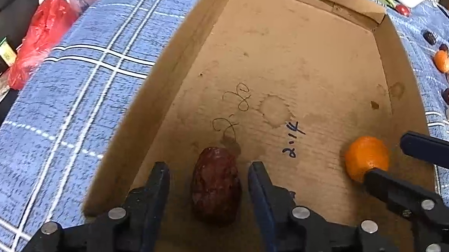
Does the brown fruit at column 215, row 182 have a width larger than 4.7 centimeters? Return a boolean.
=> False
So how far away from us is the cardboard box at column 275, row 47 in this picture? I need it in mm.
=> About 204 millimeters.
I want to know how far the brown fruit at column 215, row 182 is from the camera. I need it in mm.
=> The brown fruit at column 215, row 182 sits about 113 millimeters away.
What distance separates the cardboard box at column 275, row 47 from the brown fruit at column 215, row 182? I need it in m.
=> Looks like 0.140 meters.
